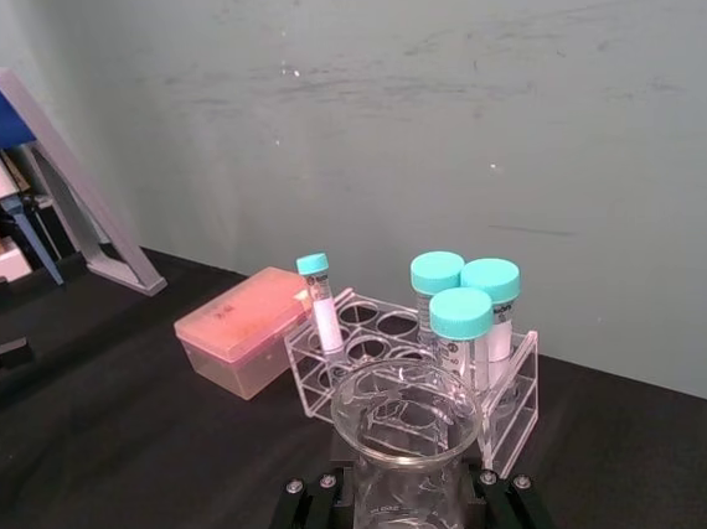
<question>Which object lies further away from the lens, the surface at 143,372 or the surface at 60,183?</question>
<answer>surface at 60,183</answer>
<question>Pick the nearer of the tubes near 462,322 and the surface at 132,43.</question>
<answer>tubes near 462,322</answer>
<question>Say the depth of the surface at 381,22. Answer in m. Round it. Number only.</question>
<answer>0.65</answer>
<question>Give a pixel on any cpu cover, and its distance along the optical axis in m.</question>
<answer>no cpu cover visible</answer>
